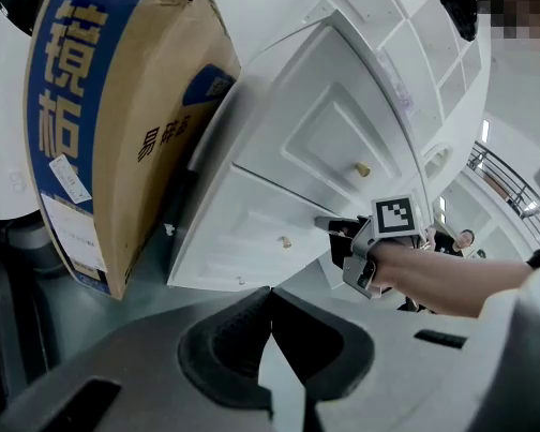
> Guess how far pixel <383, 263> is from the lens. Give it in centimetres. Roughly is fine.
21 cm.
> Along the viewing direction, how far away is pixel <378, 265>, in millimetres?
212 mm.
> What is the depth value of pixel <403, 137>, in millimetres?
238 mm.
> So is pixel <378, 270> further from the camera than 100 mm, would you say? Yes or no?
Yes.
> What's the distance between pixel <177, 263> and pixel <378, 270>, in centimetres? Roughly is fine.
46 cm.
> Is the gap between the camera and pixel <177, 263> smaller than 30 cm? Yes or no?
No.
